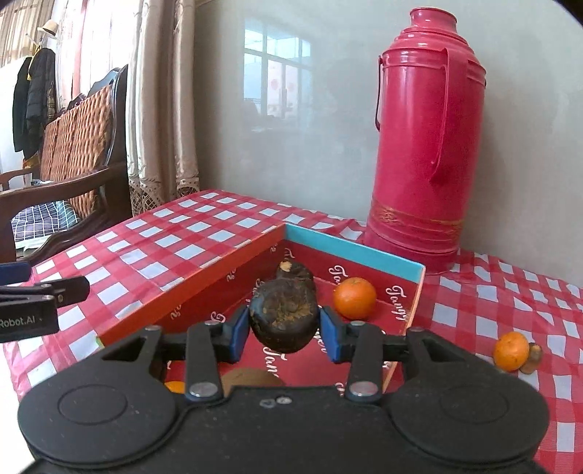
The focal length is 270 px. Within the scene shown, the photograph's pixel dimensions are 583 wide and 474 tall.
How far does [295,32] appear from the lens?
0.414 metres

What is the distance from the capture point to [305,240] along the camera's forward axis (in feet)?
0.996

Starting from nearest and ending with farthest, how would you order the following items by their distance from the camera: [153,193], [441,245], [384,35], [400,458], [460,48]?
[400,458] → [460,48] → [441,245] → [384,35] → [153,193]

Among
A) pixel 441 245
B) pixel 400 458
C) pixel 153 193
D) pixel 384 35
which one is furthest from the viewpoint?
pixel 153 193

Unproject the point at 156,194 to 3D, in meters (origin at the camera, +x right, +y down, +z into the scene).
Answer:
(-0.316, -0.131, 0.609)

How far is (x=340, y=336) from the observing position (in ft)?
0.304

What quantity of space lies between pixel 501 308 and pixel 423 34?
0.341 metres

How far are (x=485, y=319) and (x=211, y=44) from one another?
0.767 meters

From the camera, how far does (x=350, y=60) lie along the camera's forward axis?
0.390m

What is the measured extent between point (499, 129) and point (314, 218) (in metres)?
0.365

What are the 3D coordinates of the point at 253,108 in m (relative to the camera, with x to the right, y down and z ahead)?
(-0.068, -0.304, 0.535)

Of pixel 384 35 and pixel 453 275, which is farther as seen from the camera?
pixel 384 35

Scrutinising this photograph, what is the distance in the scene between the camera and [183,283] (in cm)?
20.5

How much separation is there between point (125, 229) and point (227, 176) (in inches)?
11.94

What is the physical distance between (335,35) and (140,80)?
1.437 ft

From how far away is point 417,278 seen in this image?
0.778 ft

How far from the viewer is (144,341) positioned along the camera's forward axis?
0.078 metres

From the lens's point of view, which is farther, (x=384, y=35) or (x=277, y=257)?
(x=384, y=35)

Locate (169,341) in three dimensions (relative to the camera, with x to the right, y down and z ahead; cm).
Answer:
(-3.9, 3.2, 8.3)

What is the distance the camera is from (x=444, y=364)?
0.061 meters

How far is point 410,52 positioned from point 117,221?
81.1 cm

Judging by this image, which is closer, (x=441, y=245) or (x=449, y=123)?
(x=449, y=123)

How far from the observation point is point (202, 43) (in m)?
0.530
